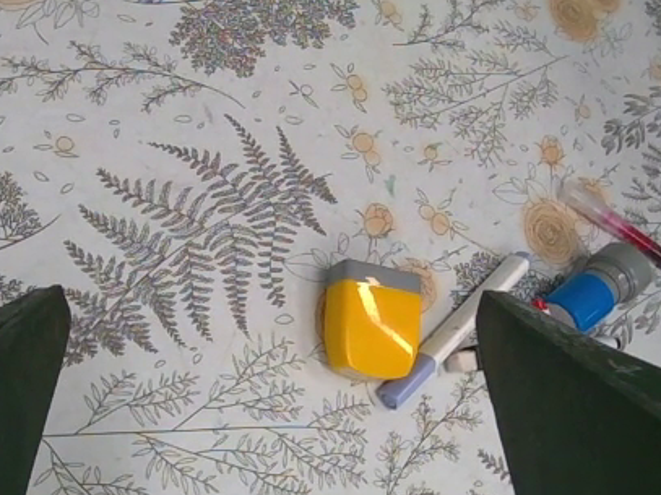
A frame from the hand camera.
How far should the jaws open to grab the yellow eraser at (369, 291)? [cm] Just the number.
4.4
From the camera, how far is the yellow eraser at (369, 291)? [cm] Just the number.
32.5
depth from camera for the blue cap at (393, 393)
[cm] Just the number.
33.0
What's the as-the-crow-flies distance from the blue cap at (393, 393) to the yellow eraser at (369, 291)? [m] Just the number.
0.051
